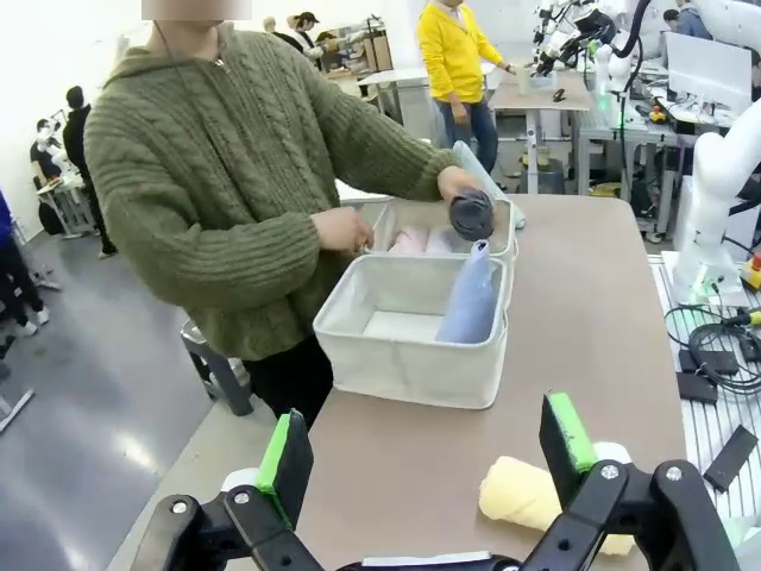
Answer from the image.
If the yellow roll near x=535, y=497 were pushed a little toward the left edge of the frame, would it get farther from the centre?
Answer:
No.
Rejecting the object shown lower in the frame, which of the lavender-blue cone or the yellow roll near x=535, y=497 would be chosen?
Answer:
The lavender-blue cone.
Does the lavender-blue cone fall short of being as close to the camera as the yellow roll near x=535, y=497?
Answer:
Yes.
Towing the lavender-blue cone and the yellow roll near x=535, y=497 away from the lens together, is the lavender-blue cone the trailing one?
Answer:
No.
